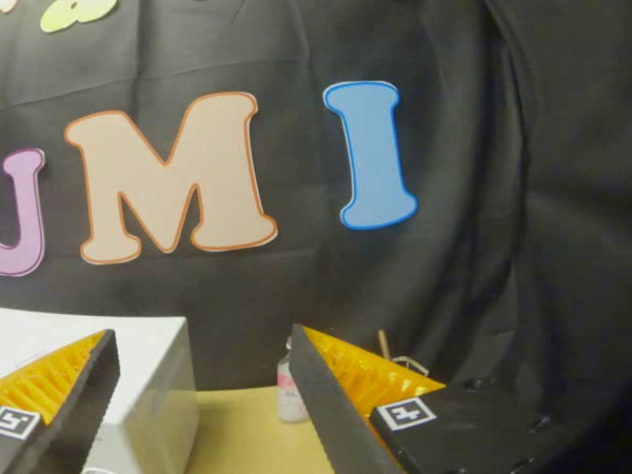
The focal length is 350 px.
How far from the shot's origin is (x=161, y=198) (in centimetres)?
52.8

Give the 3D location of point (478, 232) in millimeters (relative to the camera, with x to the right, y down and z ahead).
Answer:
(353, 3, 660)

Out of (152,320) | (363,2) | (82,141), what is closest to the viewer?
(152,320)

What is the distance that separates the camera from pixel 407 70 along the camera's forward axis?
594mm

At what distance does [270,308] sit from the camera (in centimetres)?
59.3

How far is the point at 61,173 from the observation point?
1.606 ft

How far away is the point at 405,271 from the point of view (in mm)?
635

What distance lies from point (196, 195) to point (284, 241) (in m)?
0.177

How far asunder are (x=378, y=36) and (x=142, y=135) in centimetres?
52.9

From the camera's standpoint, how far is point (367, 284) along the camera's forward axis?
0.625 metres

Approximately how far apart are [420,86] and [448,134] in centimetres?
11.7

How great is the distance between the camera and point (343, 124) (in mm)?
582

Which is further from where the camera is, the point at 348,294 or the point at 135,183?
the point at 348,294

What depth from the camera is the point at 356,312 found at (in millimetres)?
629

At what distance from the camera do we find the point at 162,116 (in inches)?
20.50

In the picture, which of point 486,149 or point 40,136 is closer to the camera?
point 40,136

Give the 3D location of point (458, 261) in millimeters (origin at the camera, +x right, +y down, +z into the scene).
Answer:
(303, 66, 661)

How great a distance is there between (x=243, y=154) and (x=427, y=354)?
612mm

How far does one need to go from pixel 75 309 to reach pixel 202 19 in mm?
716

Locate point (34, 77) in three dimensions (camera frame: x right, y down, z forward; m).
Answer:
(-0.578, -0.386, 0.456)

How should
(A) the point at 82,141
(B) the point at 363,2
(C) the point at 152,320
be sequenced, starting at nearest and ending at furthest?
(C) the point at 152,320
(A) the point at 82,141
(B) the point at 363,2

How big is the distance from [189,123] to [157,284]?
0.333 metres

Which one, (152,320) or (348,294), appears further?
(348,294)
